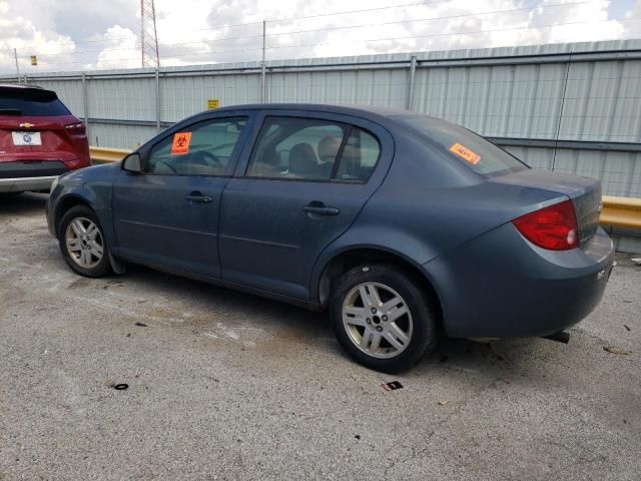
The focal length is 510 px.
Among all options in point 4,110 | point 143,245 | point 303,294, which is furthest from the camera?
point 4,110

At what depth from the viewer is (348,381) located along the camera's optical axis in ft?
9.87

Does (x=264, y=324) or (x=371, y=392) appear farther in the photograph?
(x=264, y=324)

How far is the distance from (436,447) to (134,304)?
2.68 meters

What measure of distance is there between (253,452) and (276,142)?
2017 mm

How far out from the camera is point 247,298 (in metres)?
4.31

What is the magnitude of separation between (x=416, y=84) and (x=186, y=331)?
232 inches

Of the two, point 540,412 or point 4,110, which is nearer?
point 540,412

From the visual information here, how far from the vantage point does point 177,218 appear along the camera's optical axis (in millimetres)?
3850

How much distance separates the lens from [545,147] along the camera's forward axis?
711 cm

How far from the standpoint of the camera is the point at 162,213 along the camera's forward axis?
12.9 ft

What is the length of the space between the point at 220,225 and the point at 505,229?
192 centimetres

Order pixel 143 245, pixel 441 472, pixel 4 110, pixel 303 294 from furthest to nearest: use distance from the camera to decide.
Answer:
pixel 4 110 > pixel 143 245 > pixel 303 294 > pixel 441 472

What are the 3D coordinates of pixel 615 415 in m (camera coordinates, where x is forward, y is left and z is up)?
(2.73, -1.56, -0.93)

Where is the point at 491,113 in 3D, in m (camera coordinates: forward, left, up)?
(7.52, -2.50, 1.85)

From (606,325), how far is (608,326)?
18 millimetres

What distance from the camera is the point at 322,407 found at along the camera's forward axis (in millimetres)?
2734

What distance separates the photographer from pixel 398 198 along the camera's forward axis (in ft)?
9.61

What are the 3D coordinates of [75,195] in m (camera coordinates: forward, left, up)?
(4.55, 2.17, 0.39)

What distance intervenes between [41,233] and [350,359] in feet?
16.0

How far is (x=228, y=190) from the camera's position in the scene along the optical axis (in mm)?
3566

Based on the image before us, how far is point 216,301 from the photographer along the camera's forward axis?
4238 mm

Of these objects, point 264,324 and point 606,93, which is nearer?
point 264,324
